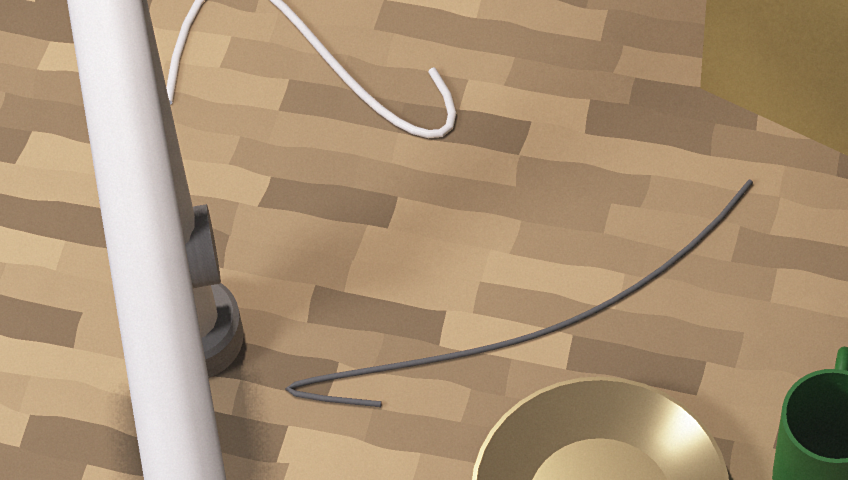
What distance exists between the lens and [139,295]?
4.478 feet

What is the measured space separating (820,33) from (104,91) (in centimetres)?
59.1

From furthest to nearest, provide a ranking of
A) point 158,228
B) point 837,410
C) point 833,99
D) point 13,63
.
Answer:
1. point 13,63
2. point 833,99
3. point 837,410
4. point 158,228

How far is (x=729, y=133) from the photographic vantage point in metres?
1.90

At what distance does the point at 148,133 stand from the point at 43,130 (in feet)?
1.78

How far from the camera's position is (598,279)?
1843mm

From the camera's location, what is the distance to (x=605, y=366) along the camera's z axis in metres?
1.80

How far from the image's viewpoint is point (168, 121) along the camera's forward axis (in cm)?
163.0

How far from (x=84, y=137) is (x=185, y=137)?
3.08 inches

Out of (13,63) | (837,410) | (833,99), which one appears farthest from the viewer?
(13,63)

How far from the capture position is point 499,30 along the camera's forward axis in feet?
6.44

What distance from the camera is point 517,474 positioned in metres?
1.75

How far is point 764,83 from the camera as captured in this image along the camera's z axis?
1873 millimetres

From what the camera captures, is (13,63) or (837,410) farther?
(13,63)

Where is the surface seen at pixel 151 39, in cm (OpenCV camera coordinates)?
(-17.1, -12.6, 158.0)

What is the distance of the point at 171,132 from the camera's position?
1638mm

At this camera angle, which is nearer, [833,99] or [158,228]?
[158,228]

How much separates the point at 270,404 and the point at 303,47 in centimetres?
31.4

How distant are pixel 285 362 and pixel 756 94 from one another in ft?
1.34

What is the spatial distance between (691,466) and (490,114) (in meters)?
0.34

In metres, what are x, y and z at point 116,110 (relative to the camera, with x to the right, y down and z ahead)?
(-0.173, -0.073, 1.415)

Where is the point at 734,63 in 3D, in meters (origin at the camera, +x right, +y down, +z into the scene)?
(0.231, -0.132, 1.874)

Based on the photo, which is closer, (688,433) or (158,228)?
(158,228)
